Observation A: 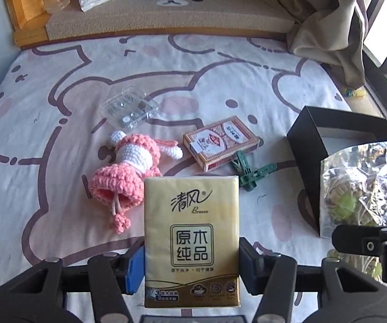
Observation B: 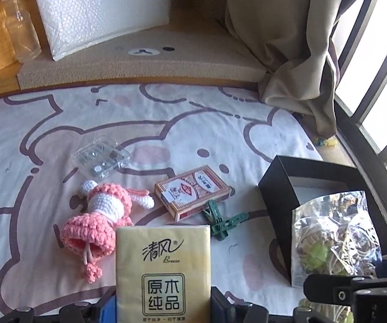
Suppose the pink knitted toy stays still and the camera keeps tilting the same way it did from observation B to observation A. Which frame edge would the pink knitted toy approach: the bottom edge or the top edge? the top edge
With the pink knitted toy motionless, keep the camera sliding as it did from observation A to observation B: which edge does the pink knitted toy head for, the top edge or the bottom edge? the bottom edge
